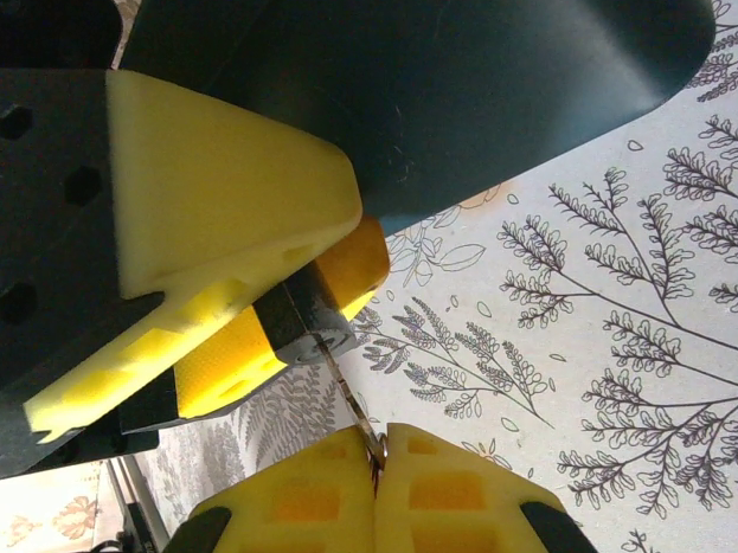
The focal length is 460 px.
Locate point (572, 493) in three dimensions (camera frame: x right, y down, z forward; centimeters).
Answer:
(5.6, 6.0, 12.6)

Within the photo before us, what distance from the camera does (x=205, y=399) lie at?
4.42 inches

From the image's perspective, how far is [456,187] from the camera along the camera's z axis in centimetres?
9.8

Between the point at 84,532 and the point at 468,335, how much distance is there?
78.3 centimetres

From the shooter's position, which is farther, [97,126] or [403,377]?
[403,377]

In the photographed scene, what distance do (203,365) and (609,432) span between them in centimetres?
10.4

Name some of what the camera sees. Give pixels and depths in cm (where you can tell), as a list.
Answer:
- key (346, 400)
- padlock (296, 329): 8.1 cm
- blue painted tin (483, 87): 7.7 cm

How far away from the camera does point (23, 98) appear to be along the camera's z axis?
0.069 meters

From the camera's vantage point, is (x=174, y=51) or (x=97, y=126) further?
(x=174, y=51)

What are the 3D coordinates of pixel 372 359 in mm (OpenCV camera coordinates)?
(1, 35, 198)

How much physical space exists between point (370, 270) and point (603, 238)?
0.217 ft

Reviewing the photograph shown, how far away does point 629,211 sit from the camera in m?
0.119

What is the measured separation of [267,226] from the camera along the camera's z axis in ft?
0.233

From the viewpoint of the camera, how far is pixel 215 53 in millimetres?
86

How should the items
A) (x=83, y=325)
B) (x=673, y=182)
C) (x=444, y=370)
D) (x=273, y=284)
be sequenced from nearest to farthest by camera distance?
(x=83, y=325) → (x=273, y=284) → (x=673, y=182) → (x=444, y=370)

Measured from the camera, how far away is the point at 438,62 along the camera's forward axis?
7.6 centimetres

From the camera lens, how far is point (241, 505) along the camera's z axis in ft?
0.212

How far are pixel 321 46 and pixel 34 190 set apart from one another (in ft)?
0.165
